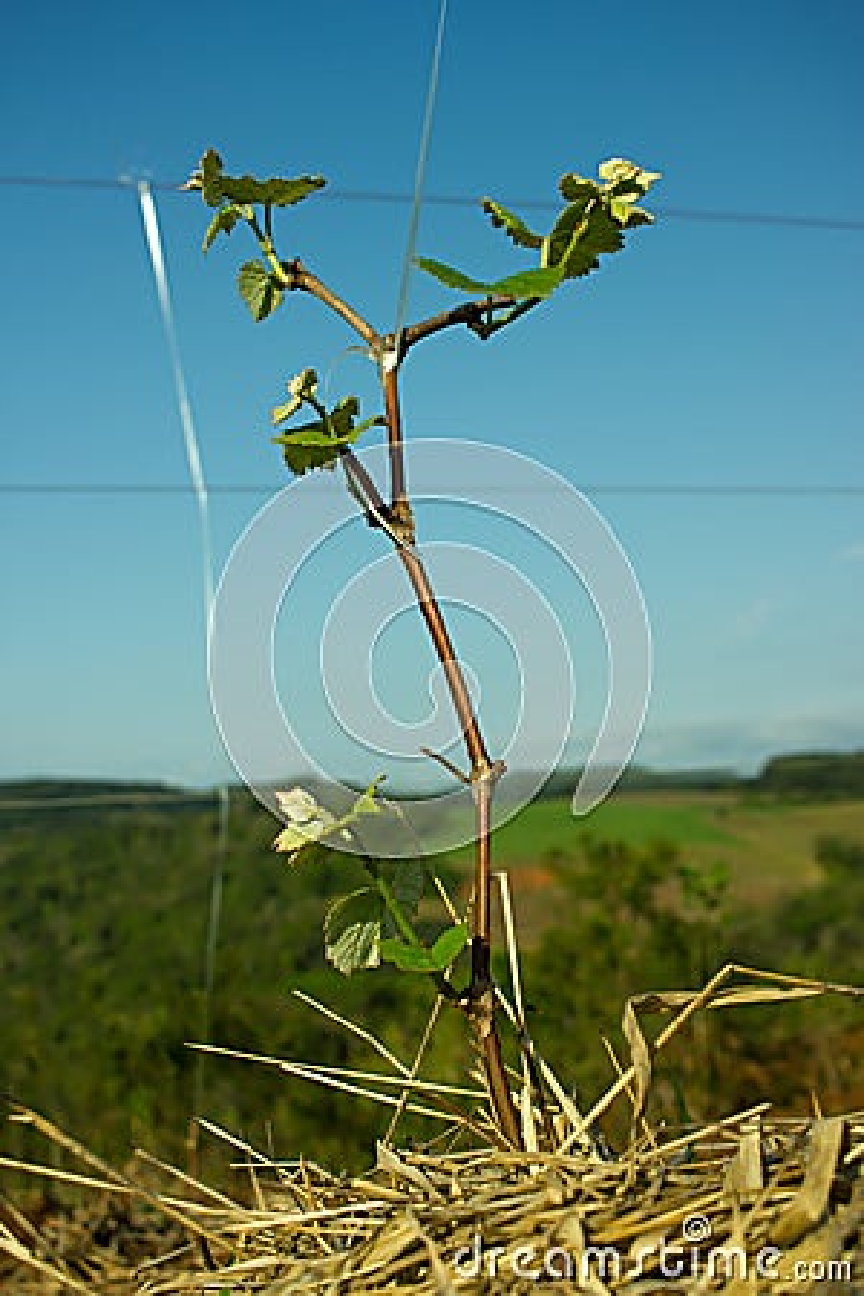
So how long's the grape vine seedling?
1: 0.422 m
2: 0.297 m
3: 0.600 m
1
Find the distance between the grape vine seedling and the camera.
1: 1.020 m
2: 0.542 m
1
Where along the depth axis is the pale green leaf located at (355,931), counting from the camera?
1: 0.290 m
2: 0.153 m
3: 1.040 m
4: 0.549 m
3
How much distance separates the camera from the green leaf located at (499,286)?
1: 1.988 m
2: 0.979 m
2
